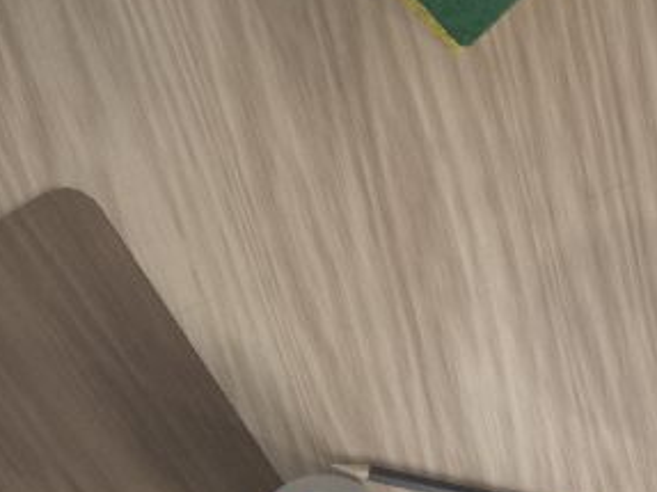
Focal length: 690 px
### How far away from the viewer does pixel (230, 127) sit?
About 27.1 centimeters

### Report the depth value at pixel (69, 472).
About 30.5 centimeters

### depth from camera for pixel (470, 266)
About 27.5 centimeters

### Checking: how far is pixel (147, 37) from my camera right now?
About 26.6 centimeters

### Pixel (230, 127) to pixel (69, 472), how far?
About 16.5 centimeters

